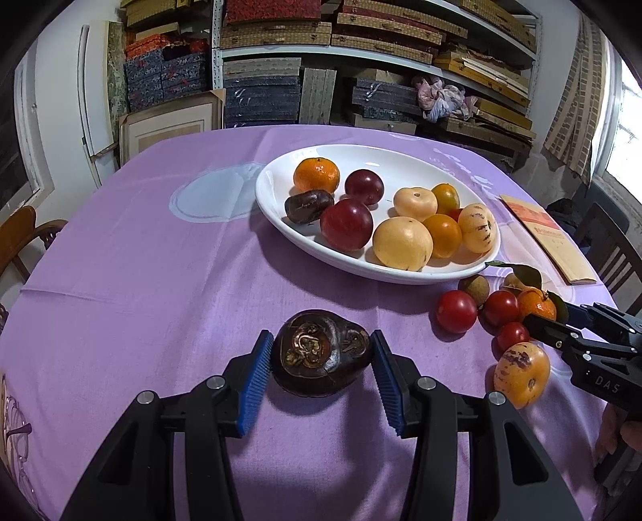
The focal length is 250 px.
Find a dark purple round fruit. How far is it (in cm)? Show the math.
Pixel: (364, 185)
Edge pixels: (347, 177), (383, 194)
Apparent size = sqrt((383 - 347)^2 + (194 - 177)^2) = 40 px
Real size: about 3.9 cm
Distance from the camera = focal length * real size / apparent size = 250 * 3.9 / 40 = 24.4 cm
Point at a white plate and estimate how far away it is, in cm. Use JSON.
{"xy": [400, 170], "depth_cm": 31.2}
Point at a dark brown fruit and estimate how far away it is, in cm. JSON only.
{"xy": [319, 351], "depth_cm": 10.3}
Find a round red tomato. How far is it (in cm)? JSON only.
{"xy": [456, 306], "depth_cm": 14.8}
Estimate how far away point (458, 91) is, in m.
0.929
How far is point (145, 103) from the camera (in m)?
0.872
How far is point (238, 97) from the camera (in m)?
0.962
